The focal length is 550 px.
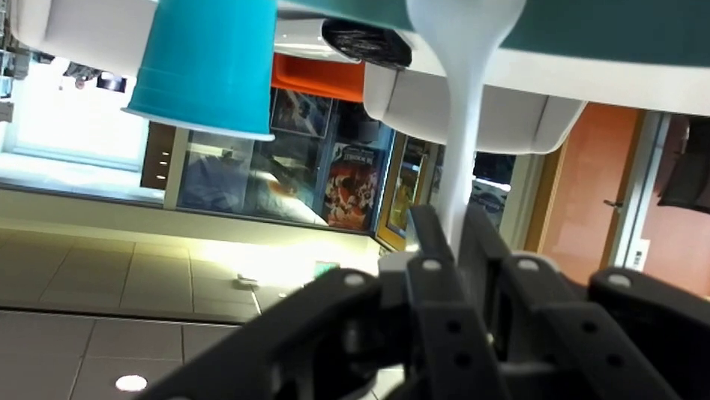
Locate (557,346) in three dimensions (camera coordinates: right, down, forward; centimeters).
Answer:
(3.5, 2.5, 9.8)

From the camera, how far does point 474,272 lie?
150 mm

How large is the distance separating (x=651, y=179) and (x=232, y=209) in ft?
14.248

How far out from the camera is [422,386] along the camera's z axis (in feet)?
0.293

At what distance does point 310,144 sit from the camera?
636.6 centimetres

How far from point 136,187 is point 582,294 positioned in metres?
6.452

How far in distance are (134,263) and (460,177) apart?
5.725 meters

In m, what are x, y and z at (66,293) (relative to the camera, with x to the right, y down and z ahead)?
(-2.343, 0.753, 4.458)

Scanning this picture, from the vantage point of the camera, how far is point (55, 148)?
6038mm

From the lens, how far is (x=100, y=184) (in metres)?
5.890

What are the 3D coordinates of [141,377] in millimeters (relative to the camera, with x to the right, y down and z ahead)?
(-1367, 1135, 3541)

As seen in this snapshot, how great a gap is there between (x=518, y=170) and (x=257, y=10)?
4.190m

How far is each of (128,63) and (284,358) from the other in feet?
4.556

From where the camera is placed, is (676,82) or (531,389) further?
(676,82)

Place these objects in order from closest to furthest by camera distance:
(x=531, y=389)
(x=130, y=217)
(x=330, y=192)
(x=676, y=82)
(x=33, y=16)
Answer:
(x=531, y=389)
(x=676, y=82)
(x=33, y=16)
(x=130, y=217)
(x=330, y=192)

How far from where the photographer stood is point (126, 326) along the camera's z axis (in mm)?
4151

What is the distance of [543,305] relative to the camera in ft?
0.355

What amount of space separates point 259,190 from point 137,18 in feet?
16.682

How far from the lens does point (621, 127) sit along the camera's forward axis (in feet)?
12.221

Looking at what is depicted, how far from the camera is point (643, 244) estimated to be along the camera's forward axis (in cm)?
391.2

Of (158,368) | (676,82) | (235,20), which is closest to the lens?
(235,20)

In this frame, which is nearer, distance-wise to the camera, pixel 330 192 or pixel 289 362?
pixel 289 362

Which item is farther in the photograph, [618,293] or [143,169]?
[143,169]
